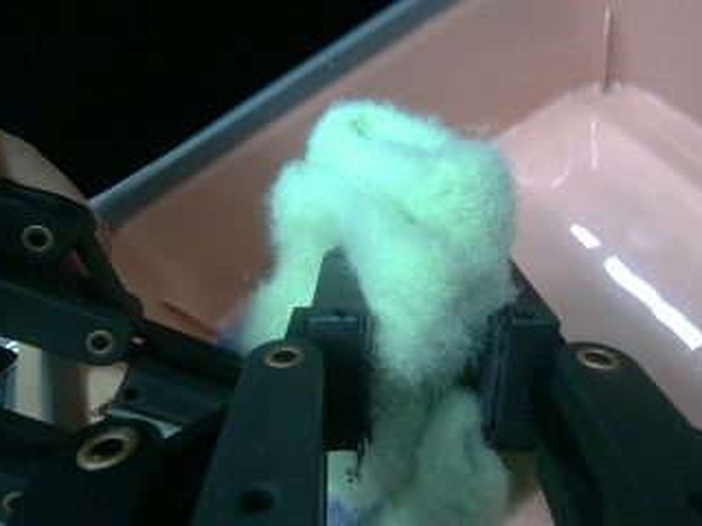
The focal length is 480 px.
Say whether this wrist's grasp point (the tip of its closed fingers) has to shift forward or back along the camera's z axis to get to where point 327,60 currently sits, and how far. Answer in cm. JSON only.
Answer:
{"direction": "forward", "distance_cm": 6.3}

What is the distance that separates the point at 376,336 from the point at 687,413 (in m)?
0.135

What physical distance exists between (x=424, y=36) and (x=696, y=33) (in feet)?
0.336

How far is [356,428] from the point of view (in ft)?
0.255

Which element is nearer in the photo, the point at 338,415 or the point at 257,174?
the point at 338,415

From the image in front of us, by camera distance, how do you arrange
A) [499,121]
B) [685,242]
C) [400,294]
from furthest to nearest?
1. [499,121]
2. [685,242]
3. [400,294]

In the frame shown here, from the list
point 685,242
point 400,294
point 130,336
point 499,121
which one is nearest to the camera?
point 400,294

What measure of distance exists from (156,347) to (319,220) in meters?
0.052

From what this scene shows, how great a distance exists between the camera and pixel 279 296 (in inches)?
3.77

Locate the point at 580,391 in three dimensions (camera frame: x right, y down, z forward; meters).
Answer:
(0.031, 0.017, 0.063)

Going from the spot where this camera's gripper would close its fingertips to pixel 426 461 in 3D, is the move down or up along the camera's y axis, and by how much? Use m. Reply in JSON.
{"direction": "down", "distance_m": 0.026}

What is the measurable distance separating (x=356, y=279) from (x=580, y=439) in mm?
42

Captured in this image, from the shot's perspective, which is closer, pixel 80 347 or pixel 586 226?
pixel 80 347

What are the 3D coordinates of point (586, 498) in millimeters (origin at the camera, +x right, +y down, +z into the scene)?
(31, 31, 61)

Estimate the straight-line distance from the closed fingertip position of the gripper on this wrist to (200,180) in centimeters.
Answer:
11.5

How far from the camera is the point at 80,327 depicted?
0.092m

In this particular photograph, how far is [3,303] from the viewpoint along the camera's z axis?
8.8 centimetres

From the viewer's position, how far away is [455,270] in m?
0.075

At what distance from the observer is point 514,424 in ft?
0.259

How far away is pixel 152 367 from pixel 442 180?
75 millimetres

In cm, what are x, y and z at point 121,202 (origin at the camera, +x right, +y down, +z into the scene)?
(-8.9, -2.3, 18.7)

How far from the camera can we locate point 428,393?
0.081 metres

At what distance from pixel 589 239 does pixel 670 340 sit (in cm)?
4.9

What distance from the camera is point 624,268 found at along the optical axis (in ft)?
0.595

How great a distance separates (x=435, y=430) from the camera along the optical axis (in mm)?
81

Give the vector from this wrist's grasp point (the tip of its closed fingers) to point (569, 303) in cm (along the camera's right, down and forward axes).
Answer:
(7.3, 0.7, 7.1)

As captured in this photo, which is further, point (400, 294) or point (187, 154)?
point (187, 154)
